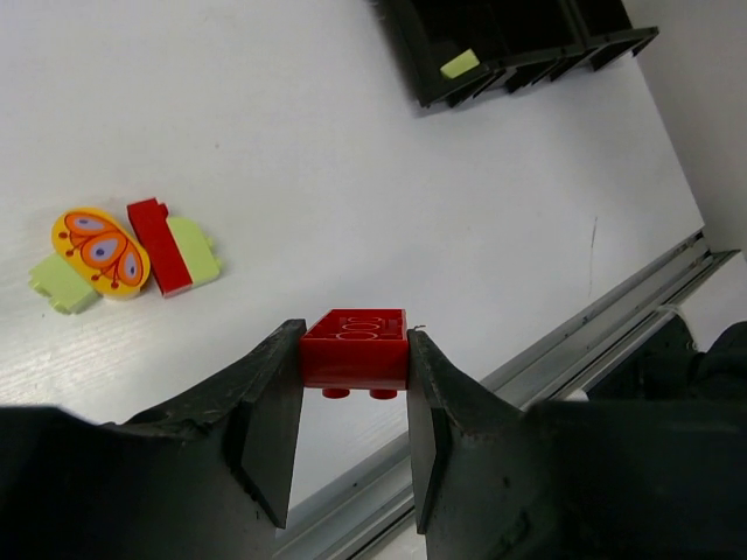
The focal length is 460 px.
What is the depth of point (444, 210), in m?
0.447
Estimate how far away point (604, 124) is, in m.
0.579
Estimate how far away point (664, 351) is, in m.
0.537
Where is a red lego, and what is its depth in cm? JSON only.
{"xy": [146, 215], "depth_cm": 30.2}
